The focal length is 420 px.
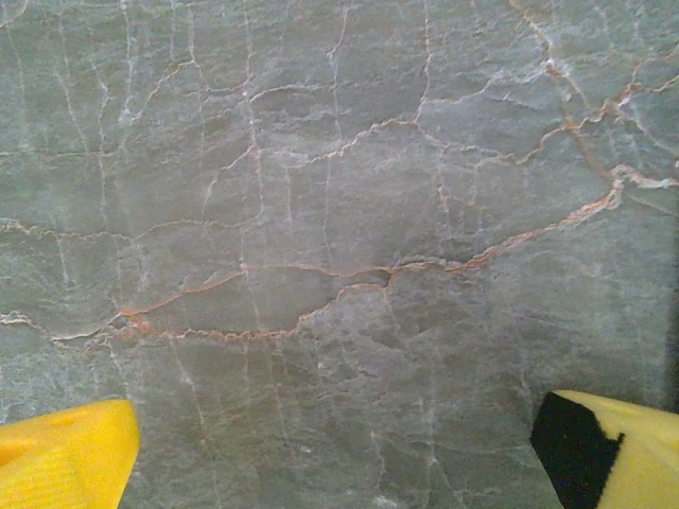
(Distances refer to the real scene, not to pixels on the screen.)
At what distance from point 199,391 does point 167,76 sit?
0.085 meters

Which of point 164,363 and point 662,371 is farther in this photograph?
point 164,363

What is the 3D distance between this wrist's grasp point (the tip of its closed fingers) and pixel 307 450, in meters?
0.018

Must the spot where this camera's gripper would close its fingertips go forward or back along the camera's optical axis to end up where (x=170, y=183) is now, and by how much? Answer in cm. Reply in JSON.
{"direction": "forward", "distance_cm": 1.8}

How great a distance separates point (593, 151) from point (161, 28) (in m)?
0.114

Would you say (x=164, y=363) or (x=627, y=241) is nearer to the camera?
(x=627, y=241)

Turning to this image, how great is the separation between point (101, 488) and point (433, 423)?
0.071 metres

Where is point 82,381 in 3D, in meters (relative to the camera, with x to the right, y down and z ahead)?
(-0.071, 0.035, 0.117)

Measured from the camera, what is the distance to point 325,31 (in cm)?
10.4

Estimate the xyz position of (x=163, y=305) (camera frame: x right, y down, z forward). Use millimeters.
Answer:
(-46, 14, 112)

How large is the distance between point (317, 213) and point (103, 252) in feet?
0.205

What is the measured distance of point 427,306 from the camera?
9.8cm

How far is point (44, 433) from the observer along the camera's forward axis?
0.074 meters

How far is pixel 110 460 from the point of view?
0.085 meters

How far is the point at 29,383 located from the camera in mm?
120

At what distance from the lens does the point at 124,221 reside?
11.5cm

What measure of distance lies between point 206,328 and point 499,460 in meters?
0.077

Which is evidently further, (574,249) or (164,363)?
(164,363)

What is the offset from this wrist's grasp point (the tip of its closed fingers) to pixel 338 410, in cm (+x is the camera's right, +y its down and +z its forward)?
(0.0, 0.3, 0.8)

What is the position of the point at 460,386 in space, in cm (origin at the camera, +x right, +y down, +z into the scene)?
(2.9, 3.0, 9.6)

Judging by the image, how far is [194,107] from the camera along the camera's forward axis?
0.111 meters

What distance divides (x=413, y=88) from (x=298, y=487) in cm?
10.1

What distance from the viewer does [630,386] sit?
8.8 centimetres

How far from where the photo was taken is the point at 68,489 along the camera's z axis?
72 mm

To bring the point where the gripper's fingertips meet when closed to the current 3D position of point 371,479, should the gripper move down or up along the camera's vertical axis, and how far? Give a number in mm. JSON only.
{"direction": "down", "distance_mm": 19}
